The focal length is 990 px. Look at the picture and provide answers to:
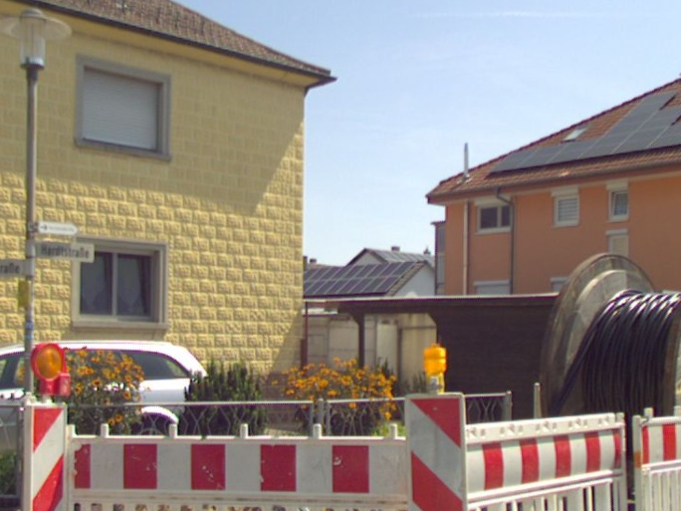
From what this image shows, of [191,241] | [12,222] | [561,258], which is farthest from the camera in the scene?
[561,258]

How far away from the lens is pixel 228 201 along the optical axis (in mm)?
18124

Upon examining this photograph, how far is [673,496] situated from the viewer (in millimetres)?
6926

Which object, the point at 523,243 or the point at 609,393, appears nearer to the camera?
the point at 609,393

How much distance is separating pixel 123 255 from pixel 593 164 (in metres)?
19.8

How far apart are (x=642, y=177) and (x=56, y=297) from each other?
2072 cm

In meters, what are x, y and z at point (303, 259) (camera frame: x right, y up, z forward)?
(-0.76, -0.09, 19.44)

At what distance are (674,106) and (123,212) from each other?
78.7ft

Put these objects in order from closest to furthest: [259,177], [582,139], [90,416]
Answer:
1. [90,416]
2. [259,177]
3. [582,139]

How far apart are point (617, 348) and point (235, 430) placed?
3.72 m

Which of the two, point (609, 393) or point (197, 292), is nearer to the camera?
point (609, 393)

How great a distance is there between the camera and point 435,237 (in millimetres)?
41072

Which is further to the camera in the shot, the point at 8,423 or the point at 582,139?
the point at 582,139

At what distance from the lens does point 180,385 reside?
11217mm

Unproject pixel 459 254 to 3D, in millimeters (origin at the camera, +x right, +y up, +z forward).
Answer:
(4179, -5, 36417)

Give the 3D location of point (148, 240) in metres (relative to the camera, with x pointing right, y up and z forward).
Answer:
(-3.30, 0.25, 16.82)

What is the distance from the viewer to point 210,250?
58.2ft

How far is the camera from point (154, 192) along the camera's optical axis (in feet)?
55.7

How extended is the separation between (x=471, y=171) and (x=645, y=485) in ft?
101

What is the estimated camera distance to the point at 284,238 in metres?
19.1

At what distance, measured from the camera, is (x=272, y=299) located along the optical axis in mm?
18783

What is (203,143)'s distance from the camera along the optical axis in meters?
17.8

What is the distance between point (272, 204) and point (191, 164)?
199cm
